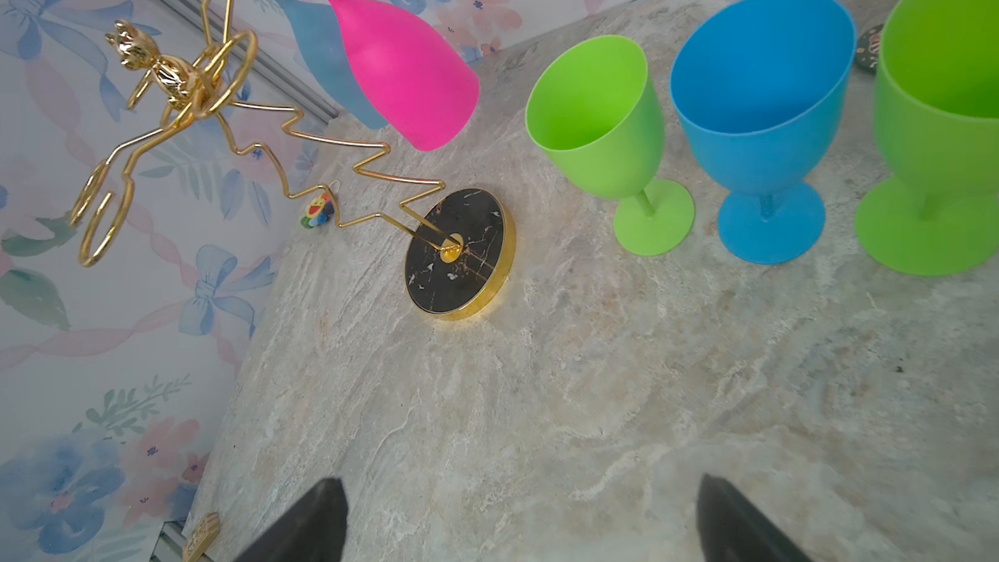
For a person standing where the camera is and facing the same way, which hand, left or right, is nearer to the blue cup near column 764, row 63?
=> right
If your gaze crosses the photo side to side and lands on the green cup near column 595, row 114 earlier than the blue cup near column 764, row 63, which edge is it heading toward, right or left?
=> right
